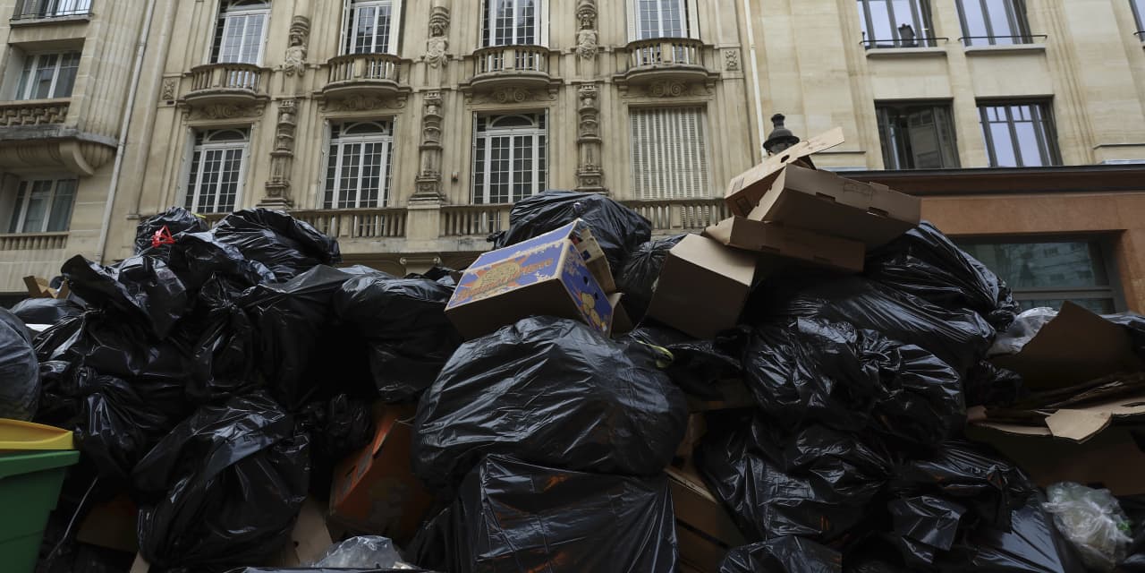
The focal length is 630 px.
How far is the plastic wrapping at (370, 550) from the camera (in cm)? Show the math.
Opposite edges: (315, 564), (414, 567)
Actual span ~ 32.7 cm
Span in pixels = sqrt((414 - 315)**2 + (567 - 564)**2) = 99 px
Distance from the camera = focal length * actual span / span in pixels = 630 * 32.7 / 99 = 208.1 cm
